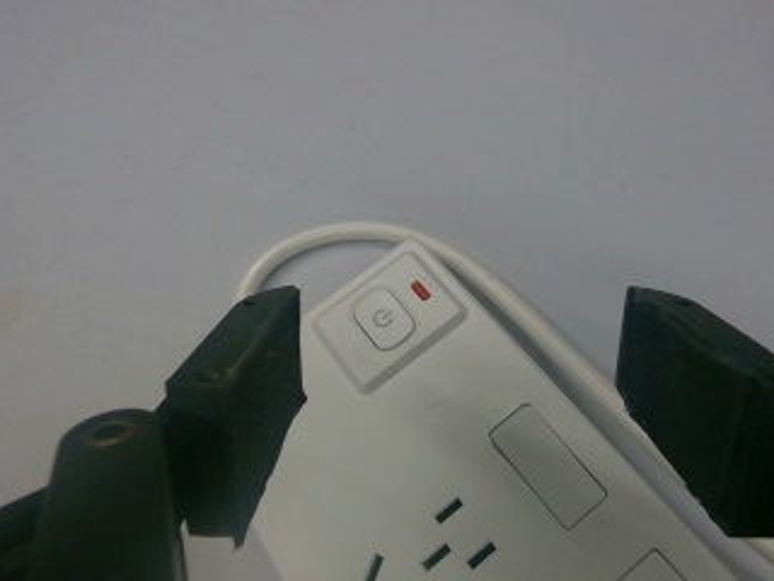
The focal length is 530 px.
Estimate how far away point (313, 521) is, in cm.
13.6
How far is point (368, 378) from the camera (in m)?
0.148
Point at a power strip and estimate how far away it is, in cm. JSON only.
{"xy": [451, 478], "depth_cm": 13.5}
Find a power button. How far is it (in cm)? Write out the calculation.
Location: (383, 318)
Edges: (366, 333), (401, 304)
Size in the image = sqrt((401 - 366)^2 + (333 - 304)^2) = 45 px
Real size ≈ 1.3 cm
Distance = focal length * real size / size in the image = 530 * 1.3 / 45 = 15.3 cm
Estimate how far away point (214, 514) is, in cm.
7.0
